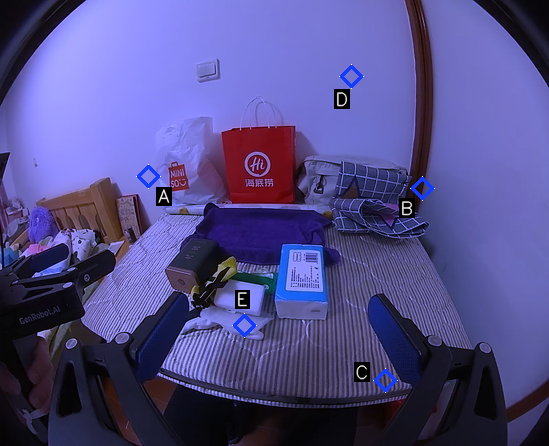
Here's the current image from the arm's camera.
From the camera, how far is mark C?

244mm

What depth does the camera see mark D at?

560mm

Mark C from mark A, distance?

1110mm

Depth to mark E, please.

322mm

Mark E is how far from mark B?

802mm

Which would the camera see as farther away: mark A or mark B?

mark A

